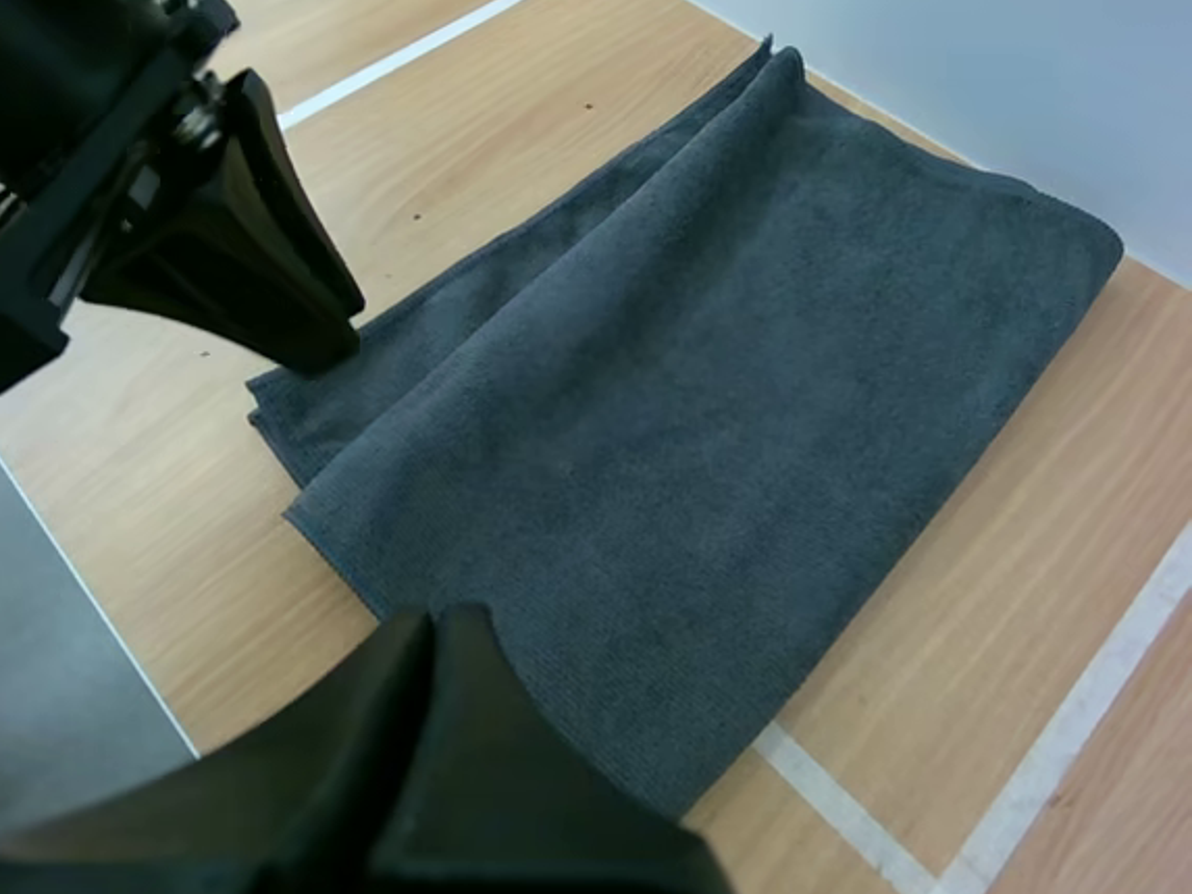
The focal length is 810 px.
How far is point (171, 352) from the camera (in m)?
0.352
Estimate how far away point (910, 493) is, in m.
0.307
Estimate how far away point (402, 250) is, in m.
0.384
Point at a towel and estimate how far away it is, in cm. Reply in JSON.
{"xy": [658, 433], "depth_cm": 32.2}
